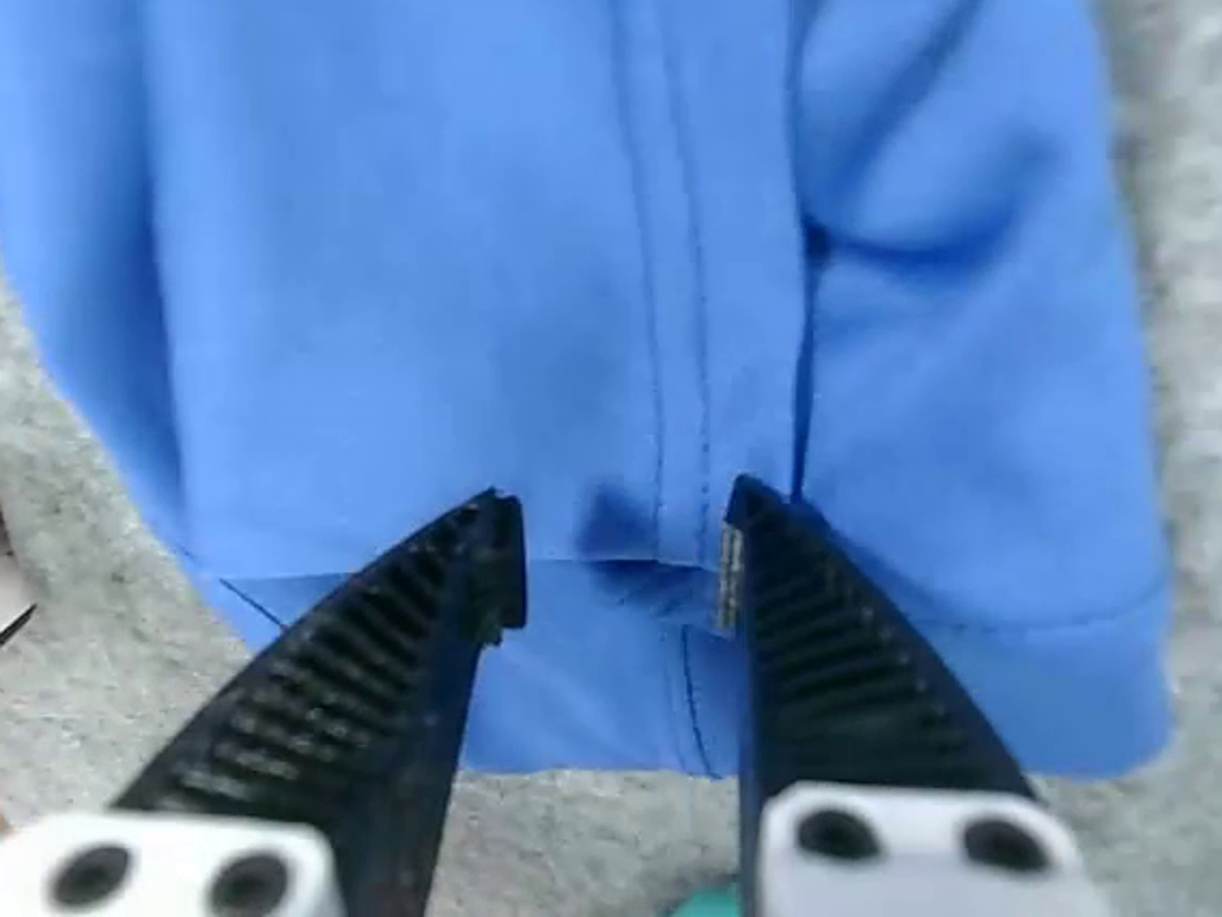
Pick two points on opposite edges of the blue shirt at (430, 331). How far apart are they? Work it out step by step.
Physical span ≈ 14.0 cm
Edge pixels: (35, 331), (1139, 331)
Span in pixels = 1139 - 35 = 1104 px
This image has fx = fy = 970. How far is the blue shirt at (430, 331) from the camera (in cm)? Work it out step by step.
Depth = focal length * physical span / span in pixels = 970 * 14.0 / 1104 = 12.3 cm
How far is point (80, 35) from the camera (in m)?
0.121
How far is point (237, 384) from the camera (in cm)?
14.1
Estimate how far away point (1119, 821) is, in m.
0.149
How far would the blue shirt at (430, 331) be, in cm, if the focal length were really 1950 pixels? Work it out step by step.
Depth = focal length * physical span / span in pixels = 1950 * 14.0 / 1104 = 24.7 cm
